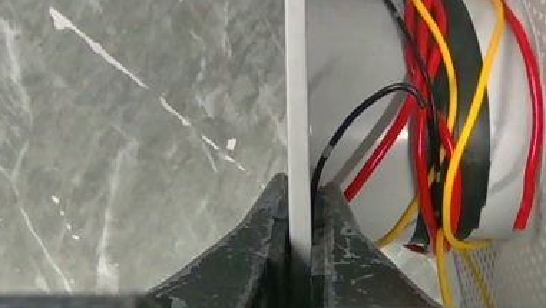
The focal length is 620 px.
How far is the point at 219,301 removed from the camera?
79 mm

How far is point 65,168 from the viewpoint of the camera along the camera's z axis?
0.460 metres

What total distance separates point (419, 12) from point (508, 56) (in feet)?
0.085

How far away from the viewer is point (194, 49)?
0.472 metres

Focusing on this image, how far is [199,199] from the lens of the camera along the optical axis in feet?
1.477

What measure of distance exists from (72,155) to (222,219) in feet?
0.390

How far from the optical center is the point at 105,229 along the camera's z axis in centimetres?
45.0

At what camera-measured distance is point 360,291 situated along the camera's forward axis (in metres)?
0.082

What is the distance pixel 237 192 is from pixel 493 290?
0.278 metres

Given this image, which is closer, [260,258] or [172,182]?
[260,258]

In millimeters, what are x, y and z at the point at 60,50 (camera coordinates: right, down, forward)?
(-158, -78, 478)

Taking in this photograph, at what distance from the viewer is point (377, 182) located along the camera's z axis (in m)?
0.161

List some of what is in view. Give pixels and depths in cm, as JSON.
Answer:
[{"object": "grey hub", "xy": [346, 56], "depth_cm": 15.8}]

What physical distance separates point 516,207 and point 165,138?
333mm

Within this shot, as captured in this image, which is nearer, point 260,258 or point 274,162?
point 260,258

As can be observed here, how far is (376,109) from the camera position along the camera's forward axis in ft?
0.510

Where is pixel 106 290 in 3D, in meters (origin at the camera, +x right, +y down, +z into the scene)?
(-0.112, 0.092, 0.442)

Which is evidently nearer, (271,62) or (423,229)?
(423,229)
